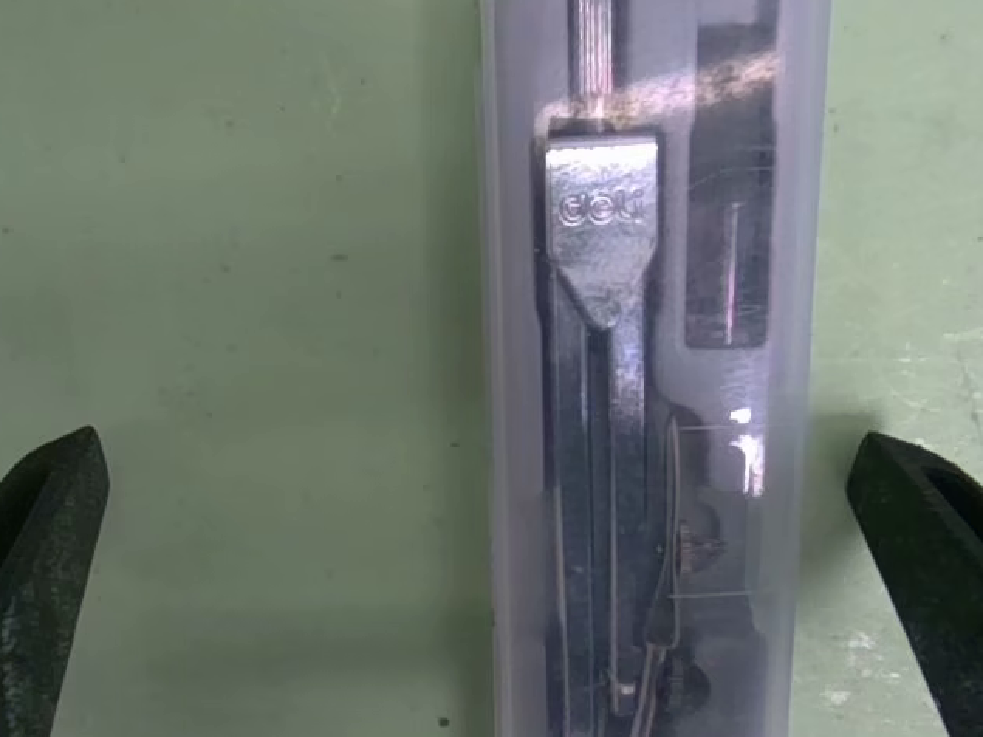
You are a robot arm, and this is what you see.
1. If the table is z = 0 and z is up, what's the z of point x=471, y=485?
About 0.0 cm.
